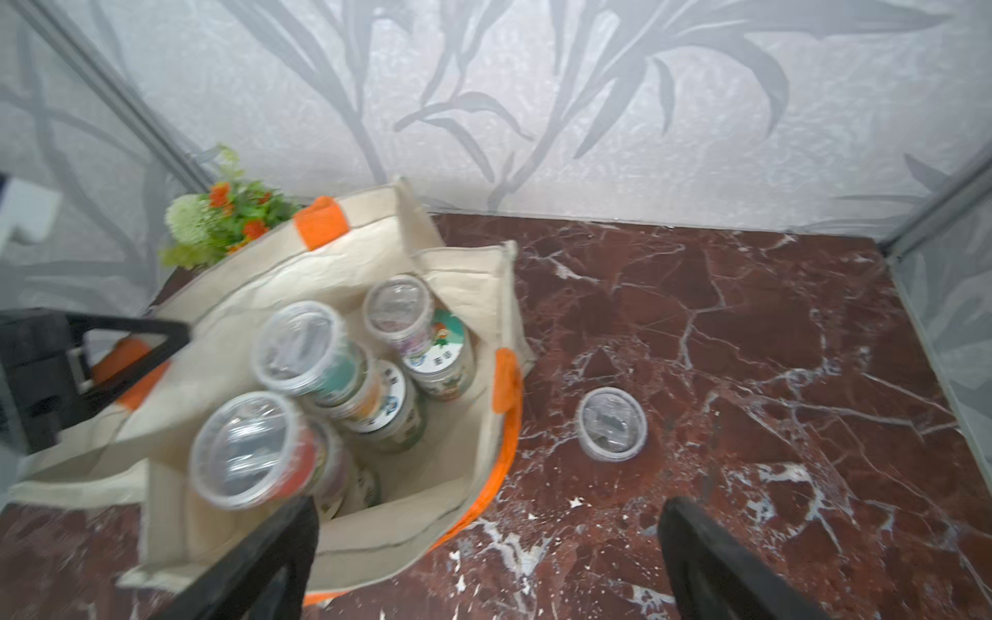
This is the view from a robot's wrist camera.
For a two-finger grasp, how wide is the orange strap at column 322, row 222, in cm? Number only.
4.0
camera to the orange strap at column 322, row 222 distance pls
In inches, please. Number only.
11.3
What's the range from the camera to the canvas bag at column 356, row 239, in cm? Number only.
30.4
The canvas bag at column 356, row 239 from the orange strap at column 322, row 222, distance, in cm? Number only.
3.0
